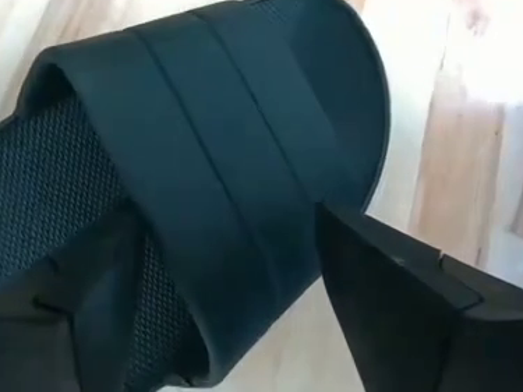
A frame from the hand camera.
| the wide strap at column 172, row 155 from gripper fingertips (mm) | 22 |
